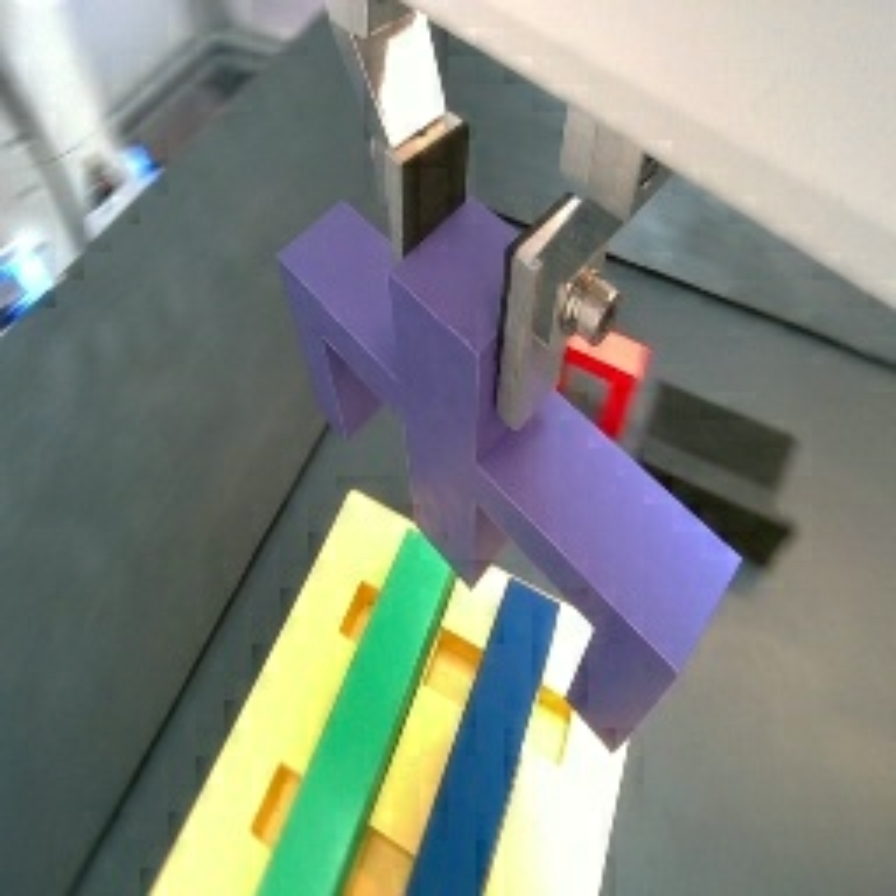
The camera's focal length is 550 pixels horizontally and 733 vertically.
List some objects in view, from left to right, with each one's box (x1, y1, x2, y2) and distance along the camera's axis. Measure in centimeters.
- yellow plastic board: [154, 494, 623, 896], 31.7 cm
- green plastic bar: [259, 532, 455, 896], 29.0 cm
- red plastic block: [556, 332, 651, 438], 46.4 cm

